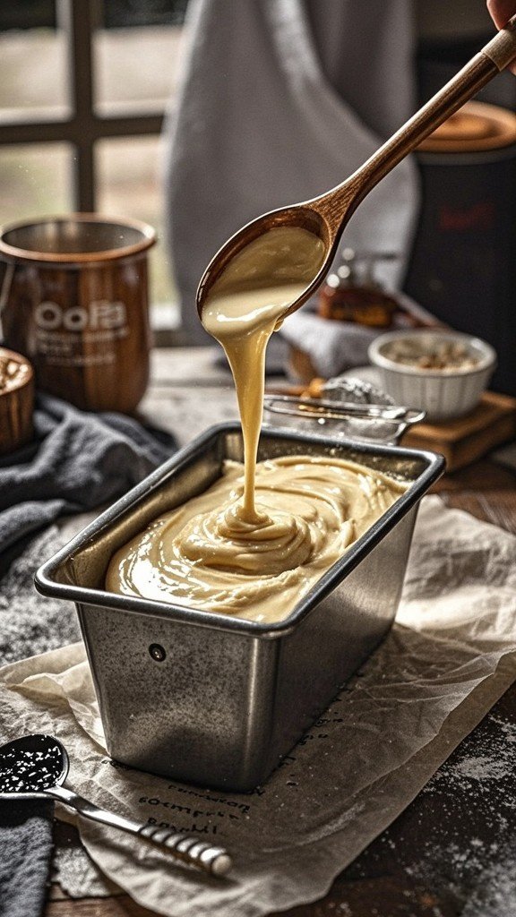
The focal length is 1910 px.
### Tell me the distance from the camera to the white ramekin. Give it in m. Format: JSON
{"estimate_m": 1.29}

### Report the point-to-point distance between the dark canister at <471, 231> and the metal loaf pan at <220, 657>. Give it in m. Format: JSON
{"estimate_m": 0.80}

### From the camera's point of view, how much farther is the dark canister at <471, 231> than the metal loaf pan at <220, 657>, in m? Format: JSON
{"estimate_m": 0.72}

